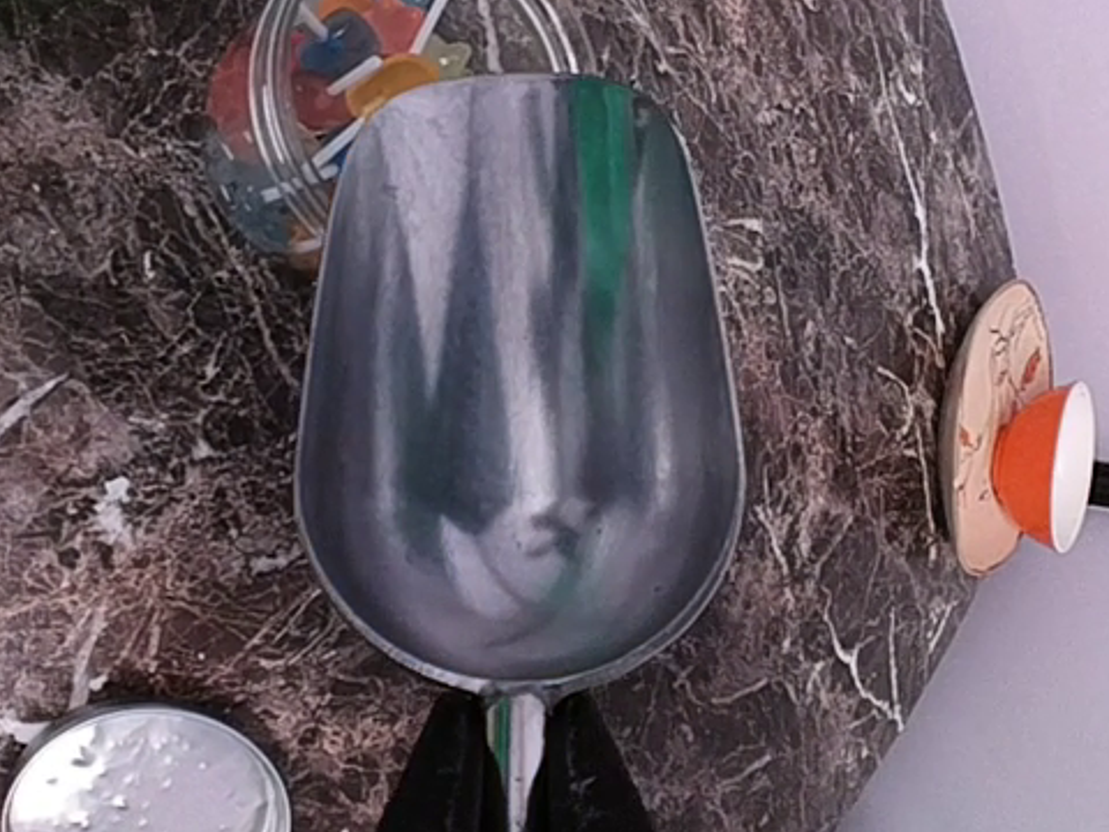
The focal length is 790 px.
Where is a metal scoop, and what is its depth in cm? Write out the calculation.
Location: (520, 391)
Opposite edges: (303, 388), (733, 388)
Span in pixels = 733 - 303 = 430 px
True span ≈ 5.7 cm
Distance = focal length · true span / span in pixels = 790 · 5.7 / 430 = 10.5 cm
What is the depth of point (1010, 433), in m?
0.460
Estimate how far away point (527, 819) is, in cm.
7.2
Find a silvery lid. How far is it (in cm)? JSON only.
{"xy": [144, 796], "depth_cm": 17.9}
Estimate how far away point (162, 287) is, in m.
0.187
